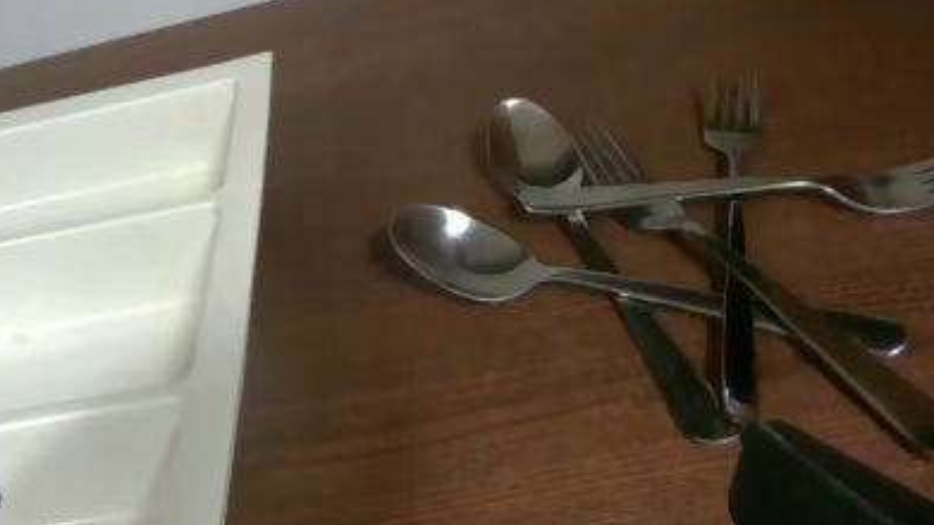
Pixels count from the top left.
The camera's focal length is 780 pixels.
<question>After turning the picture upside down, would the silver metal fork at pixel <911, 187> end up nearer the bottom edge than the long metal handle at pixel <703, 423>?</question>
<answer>Yes</answer>
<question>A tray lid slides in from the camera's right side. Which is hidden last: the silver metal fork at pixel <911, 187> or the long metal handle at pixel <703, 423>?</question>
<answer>The long metal handle</answer>
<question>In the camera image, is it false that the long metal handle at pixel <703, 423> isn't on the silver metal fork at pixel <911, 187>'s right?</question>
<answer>No</answer>
